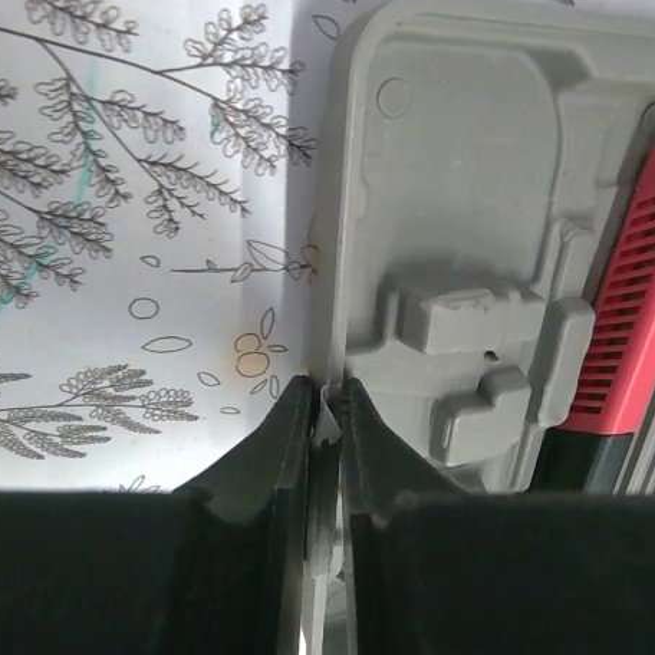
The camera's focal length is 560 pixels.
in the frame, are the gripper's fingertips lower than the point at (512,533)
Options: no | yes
no
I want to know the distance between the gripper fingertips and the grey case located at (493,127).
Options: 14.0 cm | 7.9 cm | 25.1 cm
7.9 cm
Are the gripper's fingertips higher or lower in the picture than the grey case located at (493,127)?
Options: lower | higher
lower
